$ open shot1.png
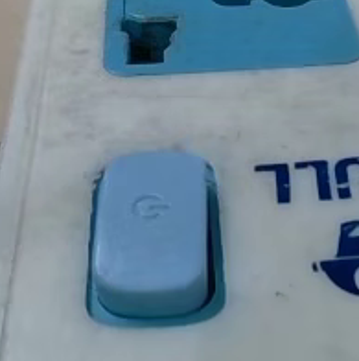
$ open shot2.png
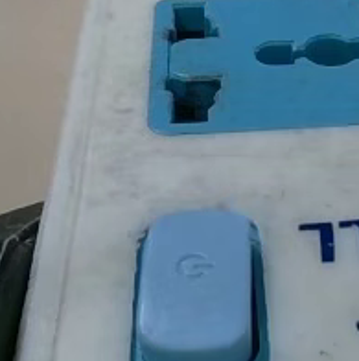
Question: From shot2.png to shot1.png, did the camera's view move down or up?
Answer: down

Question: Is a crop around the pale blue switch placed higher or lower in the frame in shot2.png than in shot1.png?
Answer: lower

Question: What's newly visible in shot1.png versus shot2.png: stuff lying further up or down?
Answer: down

